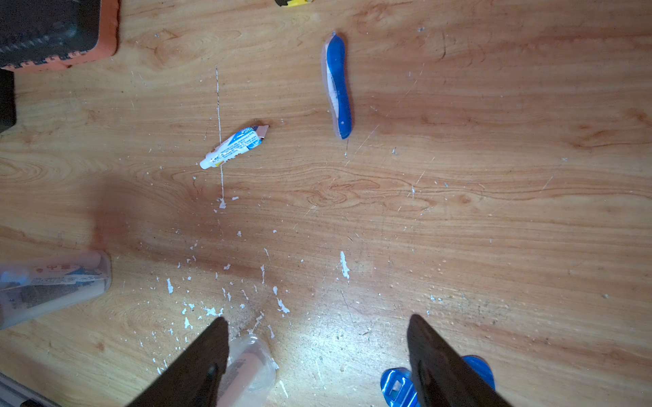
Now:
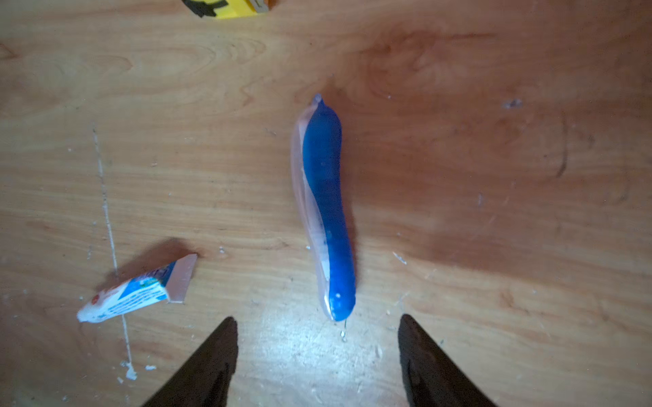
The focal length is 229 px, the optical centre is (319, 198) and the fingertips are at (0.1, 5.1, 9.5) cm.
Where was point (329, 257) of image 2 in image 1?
[338, 104]
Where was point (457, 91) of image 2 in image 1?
[397, 27]
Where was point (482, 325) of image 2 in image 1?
[414, 135]
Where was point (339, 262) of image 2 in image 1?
[343, 105]
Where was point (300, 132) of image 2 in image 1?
[325, 47]
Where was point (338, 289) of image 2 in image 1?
[342, 119]
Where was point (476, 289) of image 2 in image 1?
[410, 117]
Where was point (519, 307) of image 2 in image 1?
[431, 122]
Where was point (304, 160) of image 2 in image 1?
[327, 60]
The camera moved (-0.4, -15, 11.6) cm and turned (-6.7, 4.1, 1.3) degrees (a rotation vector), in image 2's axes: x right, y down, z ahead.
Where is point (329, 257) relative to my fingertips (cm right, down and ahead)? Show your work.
In image 1: (338, 104)
Lens distortion: small, but non-square pixels can throw off triangulation
Depth by eye: about 11.5 cm
Right of the camera: about 0.5 cm
Down from the camera: about 2.8 cm
From the fingertips = (right, down, depth) - fingertips = (0.5, 2.8, 11.5) - (0.1, 5.1, 9.5) = (0.4, -2.3, 2.0) cm
Would closing now pinch that exact spot? no
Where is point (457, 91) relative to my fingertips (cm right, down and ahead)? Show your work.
In image 1: (397, 27)
Lens distortion: small, but non-square pixels can throw off triangulation
Depth by eye: about 10.9 cm
Right of the camera: about 6.6 cm
Down from the camera: about -4.8 cm
From the fingertips = (right, down, depth) - fingertips = (6.6, -4.8, 10.9) - (0.1, 5.1, 9.5) = (6.5, -9.9, 1.4) cm
Would closing now pinch that exact spot? no
